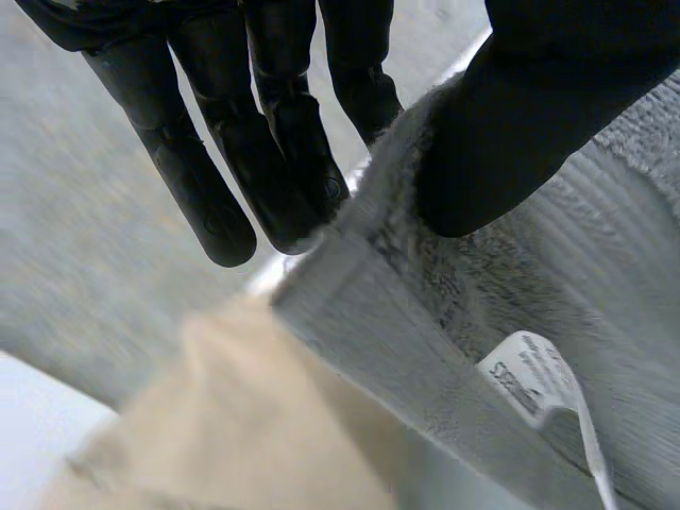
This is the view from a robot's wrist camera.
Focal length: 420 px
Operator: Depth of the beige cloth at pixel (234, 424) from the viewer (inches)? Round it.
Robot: 9
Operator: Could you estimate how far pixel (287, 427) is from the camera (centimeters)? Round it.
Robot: 22
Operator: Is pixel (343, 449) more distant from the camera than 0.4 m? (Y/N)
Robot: N.
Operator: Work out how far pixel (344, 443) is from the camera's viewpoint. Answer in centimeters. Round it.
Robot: 22
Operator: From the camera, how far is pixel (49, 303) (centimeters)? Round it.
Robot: 53
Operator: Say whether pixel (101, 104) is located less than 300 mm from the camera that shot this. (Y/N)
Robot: N.
